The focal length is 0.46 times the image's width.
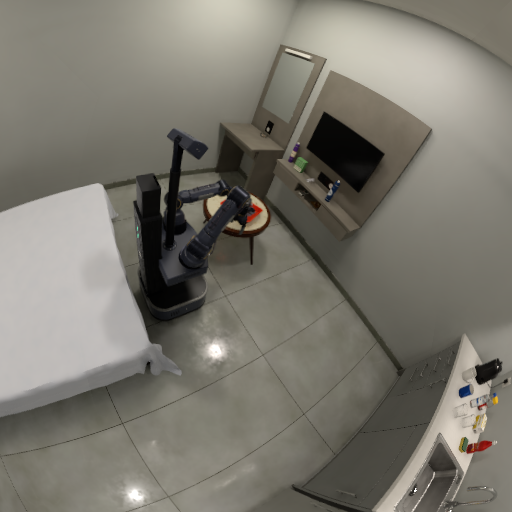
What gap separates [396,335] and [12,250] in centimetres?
341.5

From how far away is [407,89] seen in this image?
1250 millimetres

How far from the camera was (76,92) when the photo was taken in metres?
1.301

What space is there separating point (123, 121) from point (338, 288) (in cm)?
292.2

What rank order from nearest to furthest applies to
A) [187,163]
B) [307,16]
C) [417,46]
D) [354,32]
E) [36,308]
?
1. [36,308]
2. [417,46]
3. [354,32]
4. [307,16]
5. [187,163]

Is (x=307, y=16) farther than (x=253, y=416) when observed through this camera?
Yes

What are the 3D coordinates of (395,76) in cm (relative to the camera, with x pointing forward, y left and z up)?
(127.1, -114.1, 146.8)

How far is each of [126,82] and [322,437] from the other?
11.639 ft

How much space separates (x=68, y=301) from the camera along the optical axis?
1.043 meters

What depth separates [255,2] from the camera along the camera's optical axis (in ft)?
4.540

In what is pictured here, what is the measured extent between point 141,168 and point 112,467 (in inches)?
115.20

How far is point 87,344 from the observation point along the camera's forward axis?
955mm

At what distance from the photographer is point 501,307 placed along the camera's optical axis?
3.511ft

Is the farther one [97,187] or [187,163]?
[187,163]

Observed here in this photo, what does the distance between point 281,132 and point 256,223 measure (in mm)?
1280

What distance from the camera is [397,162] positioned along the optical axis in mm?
1544

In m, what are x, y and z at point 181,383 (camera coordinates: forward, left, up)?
(1.430, 0.527, -0.902)

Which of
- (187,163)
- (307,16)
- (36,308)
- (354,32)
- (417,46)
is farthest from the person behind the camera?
(187,163)

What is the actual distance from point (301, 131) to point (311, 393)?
2.543 m

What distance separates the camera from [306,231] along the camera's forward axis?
264.4 cm

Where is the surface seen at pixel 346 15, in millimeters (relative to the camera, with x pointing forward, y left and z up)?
(1259, -866, 2301)

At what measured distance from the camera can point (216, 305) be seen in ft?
6.298

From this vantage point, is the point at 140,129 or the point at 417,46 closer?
the point at 417,46
